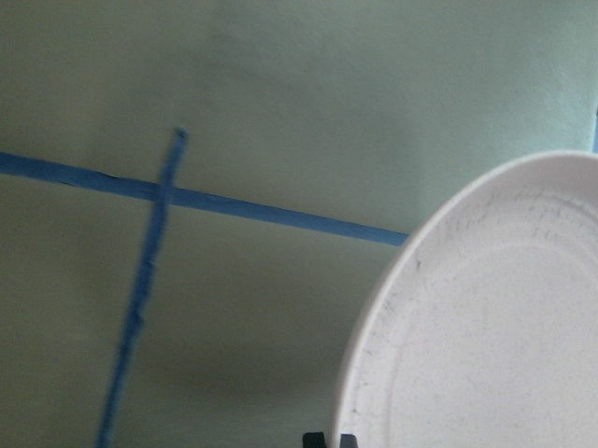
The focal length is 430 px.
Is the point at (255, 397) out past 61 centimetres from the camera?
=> no
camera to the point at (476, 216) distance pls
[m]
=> about 0.197 metres
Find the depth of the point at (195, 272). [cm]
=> about 25.3 centimetres
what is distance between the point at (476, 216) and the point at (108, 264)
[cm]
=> about 18.8 centimetres
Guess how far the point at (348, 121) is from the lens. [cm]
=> about 29.6 centimetres
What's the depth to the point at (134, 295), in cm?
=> about 23.9 centimetres
